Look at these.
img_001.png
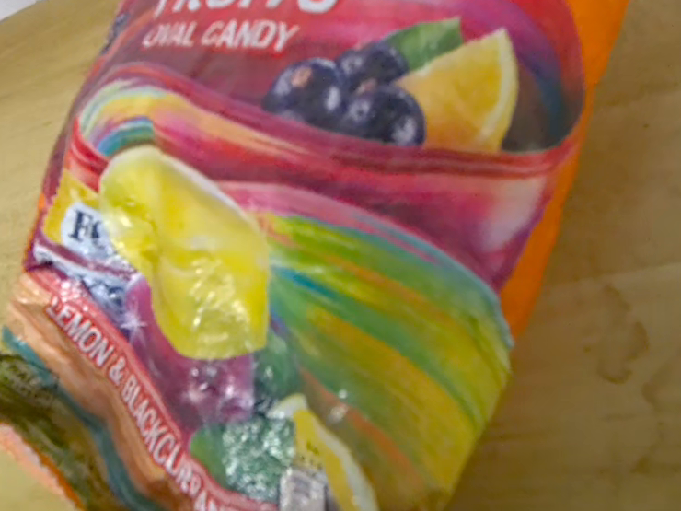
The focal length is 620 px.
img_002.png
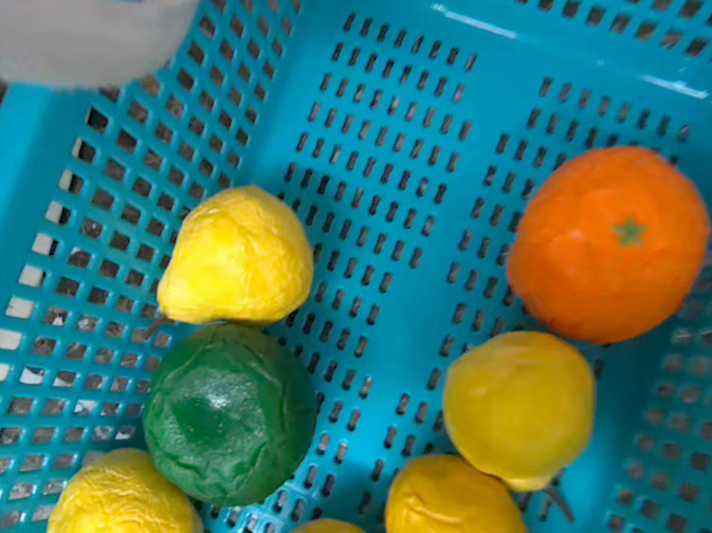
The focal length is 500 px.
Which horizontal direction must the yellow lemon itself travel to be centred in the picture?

right

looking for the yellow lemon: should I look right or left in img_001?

right

